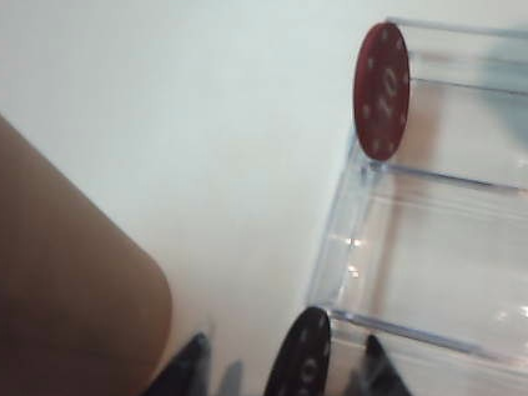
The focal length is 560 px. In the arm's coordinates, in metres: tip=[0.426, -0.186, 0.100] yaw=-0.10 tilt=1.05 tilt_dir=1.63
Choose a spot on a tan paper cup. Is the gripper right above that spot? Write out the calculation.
Tan paper cup: pixel (49, 306)
Where the gripper would land: (357, 391)
Error right in the image ≈ -0.038 m
Error up in the image ≈ 0.006 m
Image right, in the arm's axes = (cos(yaw), sin(yaw)) = (cos(-0.10), sin(-0.10)) = (0.995, -0.100)
Image up, in the arm's axes = (-sin(yaw), cos(yaw)) = (0.100, 0.995)
Move = error right * image right + error up * image up = -0.038 * (0.995, -0.100) + 0.006 * (0.100, 0.995) = (-0.037, 0.010) m
Target = tip + move = (0.426, -0.186) + (-0.037, 0.010) = (0.389, -0.176) m
Length of the move = sqrt((-0.037)^2 + 0.010^2) = 0.038 m
Lined up (within 0.02 m)? 0.038 >= 0.02, so no
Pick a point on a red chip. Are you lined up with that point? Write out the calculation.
Red chip: pixel (382, 79)
Where the gripper would land: (357, 391)
Error right in the image ≈ 0.013 m
Error up in the image ≈ 0.073 m
Image right, in the arm's axes = (cos(yaw), sin(yaw)) = (cos(-0.10), sin(-0.10)) = (0.995, -0.100)
Image up, in the arm's axes = (-sin(yaw), cos(yaw)) = (0.100, 0.995)
Move = error right * image right + error up * image up = 0.013 * (0.995, -0.100) + 0.073 * (0.100, 0.995) = (0.020, 0.071) m
Target = tip + move = (0.426, -0.186) + (0.020, 0.071) = (0.446, -0.115) m
Length of the move = sqrt(0.020^2 + 0.071^2) = 0.074 m
Lined up (within 0.02 m)? 0.074 >= 0.02, so no
